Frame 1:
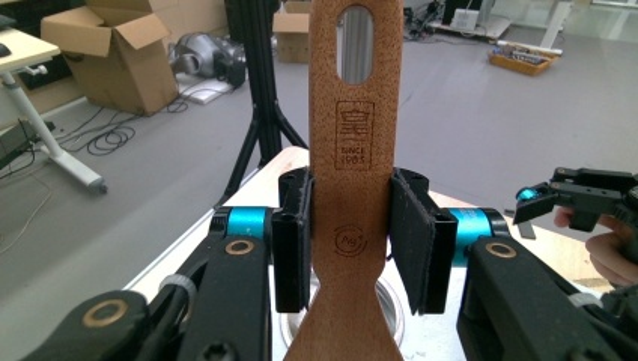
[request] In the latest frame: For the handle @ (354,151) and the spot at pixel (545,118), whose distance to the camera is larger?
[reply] the spot at pixel (545,118)
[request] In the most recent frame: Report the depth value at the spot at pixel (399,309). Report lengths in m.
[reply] approx. 0.40 metres
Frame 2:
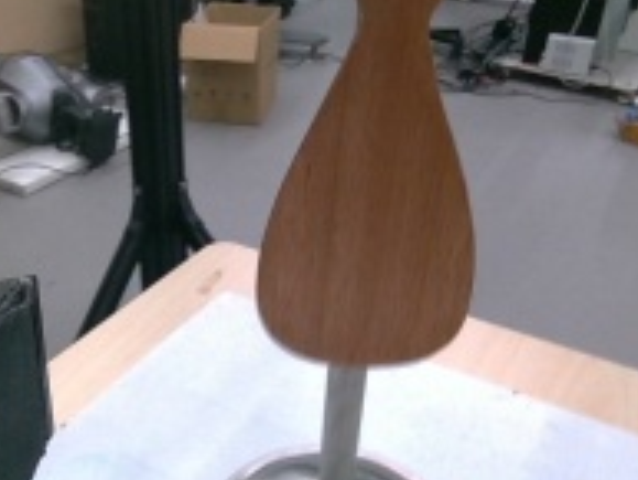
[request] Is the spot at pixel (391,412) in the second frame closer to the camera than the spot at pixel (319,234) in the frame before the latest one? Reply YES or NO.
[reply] NO
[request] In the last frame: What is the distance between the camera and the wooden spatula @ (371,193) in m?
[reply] approx. 0.23 metres
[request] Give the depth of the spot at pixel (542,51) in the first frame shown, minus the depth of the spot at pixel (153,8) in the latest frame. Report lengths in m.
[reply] 1.41 metres
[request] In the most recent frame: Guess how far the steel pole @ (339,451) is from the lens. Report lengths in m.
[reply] approx. 0.35 metres
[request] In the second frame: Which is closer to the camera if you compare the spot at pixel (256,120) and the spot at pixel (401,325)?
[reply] the spot at pixel (401,325)
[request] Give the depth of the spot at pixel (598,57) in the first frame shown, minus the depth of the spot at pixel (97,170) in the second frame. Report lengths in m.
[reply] 0.39 metres
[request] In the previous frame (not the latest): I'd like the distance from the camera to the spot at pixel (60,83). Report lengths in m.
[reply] approx. 2.02 metres
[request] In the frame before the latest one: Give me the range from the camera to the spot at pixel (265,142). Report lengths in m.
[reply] approx. 1.44 metres
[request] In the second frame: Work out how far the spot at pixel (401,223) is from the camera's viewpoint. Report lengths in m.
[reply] approx. 0.23 metres
